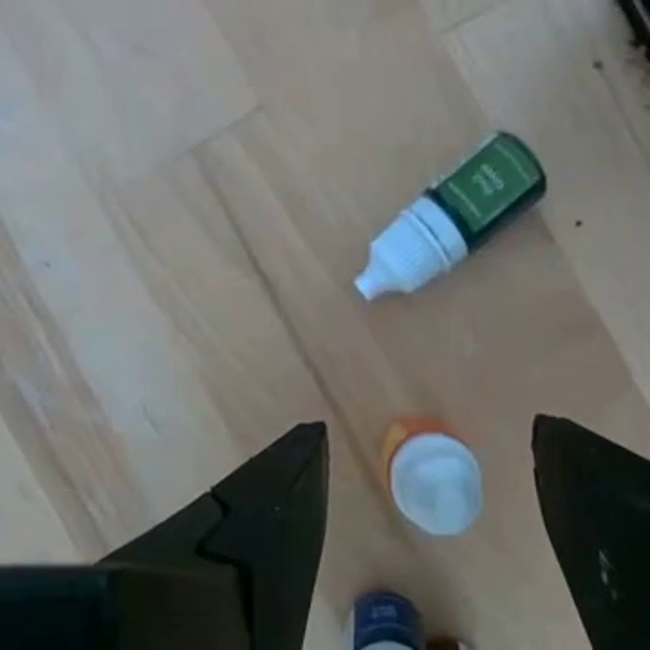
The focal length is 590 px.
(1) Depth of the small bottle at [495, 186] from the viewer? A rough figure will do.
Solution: It's about 13 centimetres away.
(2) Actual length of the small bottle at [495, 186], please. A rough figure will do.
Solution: 5 centimetres, roughly.
